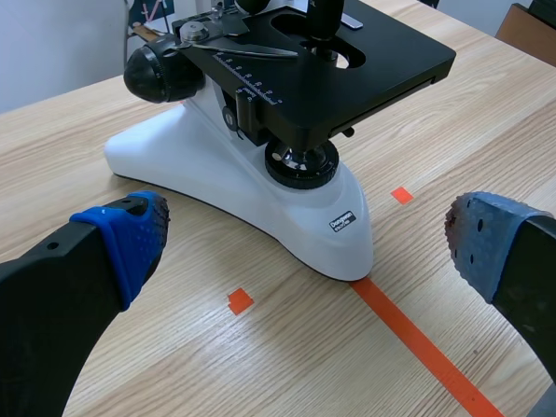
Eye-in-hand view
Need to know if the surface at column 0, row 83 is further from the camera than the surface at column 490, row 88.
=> Yes.
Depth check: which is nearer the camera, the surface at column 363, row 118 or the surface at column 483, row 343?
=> The surface at column 363, row 118.
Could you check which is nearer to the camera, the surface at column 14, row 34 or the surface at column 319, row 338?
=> The surface at column 319, row 338.
